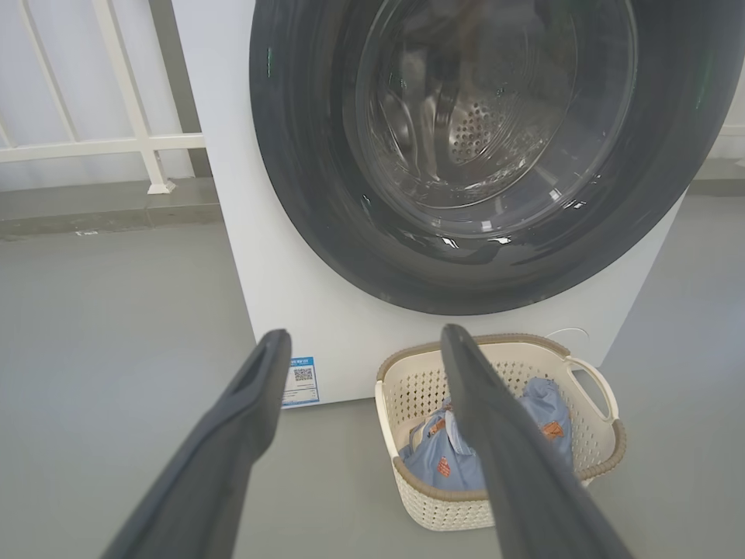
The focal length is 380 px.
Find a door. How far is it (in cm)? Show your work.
Position in the image: (315, 194)
Opposite edges: (262, 157), (705, 157)
Size in the image = 705 - 262 = 443 px
Physical size: about 45.2 cm
Depth = focal length * physical size / size in the image = 380 * 45.2 / 443 = 38.8 cm
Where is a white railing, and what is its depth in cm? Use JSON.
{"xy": [35, 144], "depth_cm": 95.7}
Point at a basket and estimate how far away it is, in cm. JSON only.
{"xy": [602, 442], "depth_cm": 45.2}
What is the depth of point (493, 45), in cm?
38.5
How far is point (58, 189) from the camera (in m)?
1.120
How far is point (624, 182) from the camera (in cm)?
42.3
